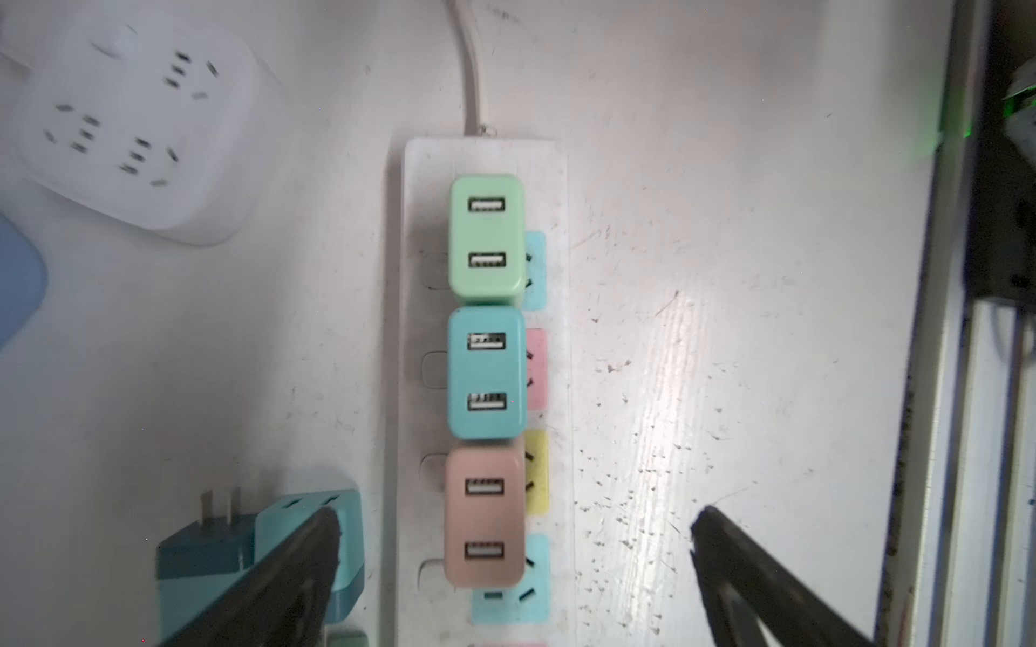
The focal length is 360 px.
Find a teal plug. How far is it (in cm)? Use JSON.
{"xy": [487, 380], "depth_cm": 11.9}
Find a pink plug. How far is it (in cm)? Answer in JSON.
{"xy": [485, 518], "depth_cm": 11.6}
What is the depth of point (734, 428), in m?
0.19
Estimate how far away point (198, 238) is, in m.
0.18
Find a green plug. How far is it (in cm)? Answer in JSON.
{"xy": [485, 241], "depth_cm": 12.2}
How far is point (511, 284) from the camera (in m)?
0.12
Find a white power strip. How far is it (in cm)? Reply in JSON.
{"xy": [552, 184], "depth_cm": 16.9}
